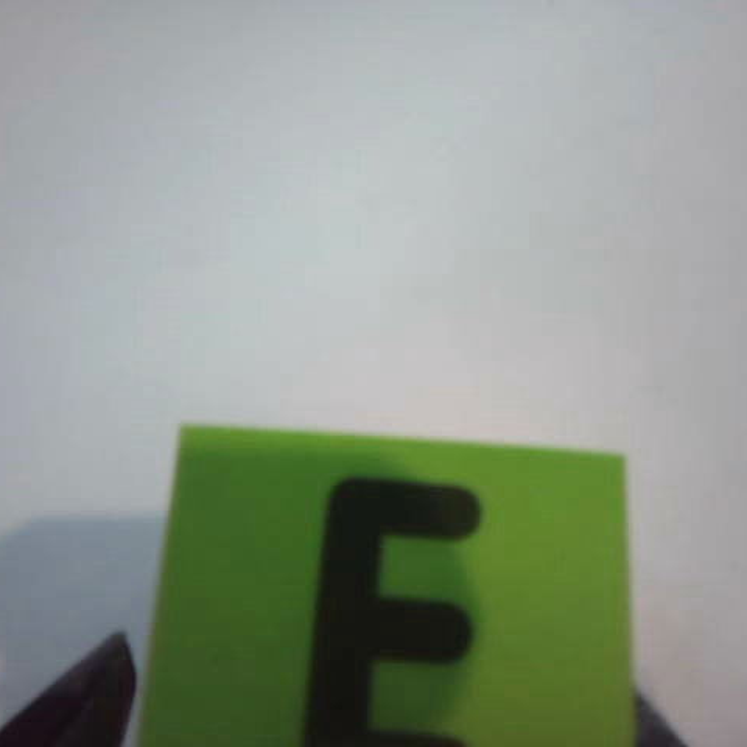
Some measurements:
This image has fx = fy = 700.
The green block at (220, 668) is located 29 millimetres from the end effector's fingertips.
